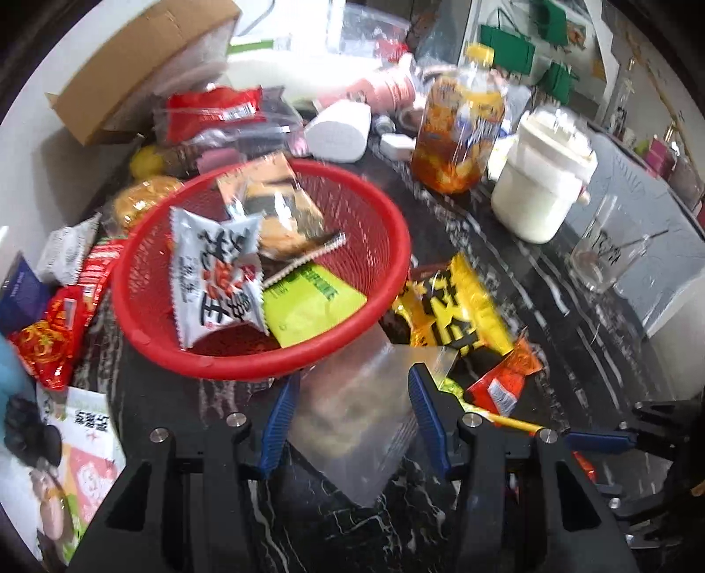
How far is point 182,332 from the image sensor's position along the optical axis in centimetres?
12.3

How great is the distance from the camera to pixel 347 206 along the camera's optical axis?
188 millimetres

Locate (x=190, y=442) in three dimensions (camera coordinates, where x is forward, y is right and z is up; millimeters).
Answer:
(64, -50, -44)

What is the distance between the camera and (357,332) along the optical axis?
0.106 meters

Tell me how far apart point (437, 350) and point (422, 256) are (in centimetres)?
10.6

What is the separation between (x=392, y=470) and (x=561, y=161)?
0.279m

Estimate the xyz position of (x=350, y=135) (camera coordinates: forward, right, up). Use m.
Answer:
(0.299, -0.001, 0.206)

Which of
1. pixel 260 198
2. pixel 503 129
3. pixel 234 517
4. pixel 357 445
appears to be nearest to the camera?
pixel 234 517

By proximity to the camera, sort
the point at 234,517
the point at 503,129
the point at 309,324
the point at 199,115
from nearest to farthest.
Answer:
the point at 234,517 → the point at 309,324 → the point at 199,115 → the point at 503,129

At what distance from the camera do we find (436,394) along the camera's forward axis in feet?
0.296

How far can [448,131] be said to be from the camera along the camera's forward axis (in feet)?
0.793

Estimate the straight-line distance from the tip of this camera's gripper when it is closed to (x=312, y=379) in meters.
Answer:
0.024

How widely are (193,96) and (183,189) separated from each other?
24.5cm

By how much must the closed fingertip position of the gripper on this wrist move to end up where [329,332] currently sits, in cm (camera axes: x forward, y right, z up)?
(-2.8, -0.8, 2.2)

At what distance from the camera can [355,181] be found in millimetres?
182

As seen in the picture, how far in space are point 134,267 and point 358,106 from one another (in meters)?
0.390

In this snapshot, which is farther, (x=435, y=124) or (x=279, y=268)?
(x=435, y=124)

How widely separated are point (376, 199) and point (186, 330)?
0.463 ft

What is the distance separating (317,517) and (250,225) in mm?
158

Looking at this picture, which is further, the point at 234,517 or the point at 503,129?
the point at 503,129

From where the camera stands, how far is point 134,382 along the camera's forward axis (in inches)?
5.00

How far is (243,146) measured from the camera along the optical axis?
0.288 meters

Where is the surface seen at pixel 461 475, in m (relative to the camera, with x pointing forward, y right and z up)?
(0.062, 0.032, -0.052)

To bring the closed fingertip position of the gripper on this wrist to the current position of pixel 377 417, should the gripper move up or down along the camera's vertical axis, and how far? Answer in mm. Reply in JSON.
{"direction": "down", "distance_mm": 25}

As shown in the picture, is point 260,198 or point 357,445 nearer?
point 357,445

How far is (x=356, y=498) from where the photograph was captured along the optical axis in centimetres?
11.0

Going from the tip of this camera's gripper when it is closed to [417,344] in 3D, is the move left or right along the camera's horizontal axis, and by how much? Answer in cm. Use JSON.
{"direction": "right", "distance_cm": 3.9}
